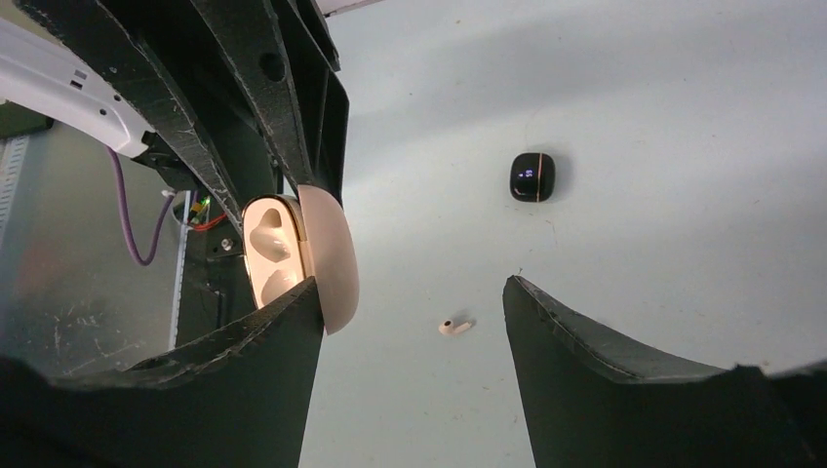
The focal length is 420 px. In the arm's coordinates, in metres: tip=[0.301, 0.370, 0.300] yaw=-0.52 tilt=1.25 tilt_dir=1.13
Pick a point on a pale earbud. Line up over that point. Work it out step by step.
Pale earbud: pixel (454, 327)
Going straight down, the gripper lands at: (482, 353)
Gap right in the image ≈ -0.027 m
Gap up in the image ≈ 0.026 m
Image right, in the arm's axes = (cos(yaw), sin(yaw)) = (cos(-0.52), sin(-0.52)) = (0.868, -0.497)
Image up, in the arm's axes = (-sin(yaw), cos(yaw)) = (0.497, 0.868)
Move = gap right × image right + gap up × image up = -0.027 × (0.868, -0.497) + 0.026 × (0.497, 0.868) = (-0.011, 0.036) m
New position = tip + move = (0.301, 0.370) + (-0.011, 0.036) = (0.290, 0.406) m
Length of the move = √((-0.011)² + 0.036²) = 0.038 m
Already lined up (within 0.02 m)? 0.038 ≥ 0.02, so no
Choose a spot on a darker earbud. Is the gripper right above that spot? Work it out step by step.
Darker earbud: pixel (533, 175)
Going straight down, the gripper lands at: (482, 353)
Gap right in the image ≈ 0.063 m
Gap up in the image ≈ 0.169 m
Image right, in the arm's axes = (cos(yaw), sin(yaw)) = (cos(-0.52), sin(-0.52)) = (0.868, -0.497)
Image up, in the arm's axes = (-sin(yaw), cos(yaw)) = (0.497, 0.868)
Move = gap right × image right + gap up × image up = 0.063 × (0.868, -0.497) + 0.169 × (0.497, 0.868) = (0.139, 0.115) m
New position = tip + move = (0.301, 0.370) + (0.139, 0.115) = (0.440, 0.485) m
Length of the move = √(0.139² + 0.115²) = 0.180 m
Lined up (within 0.02 m)? 0.180 ≥ 0.02, so no
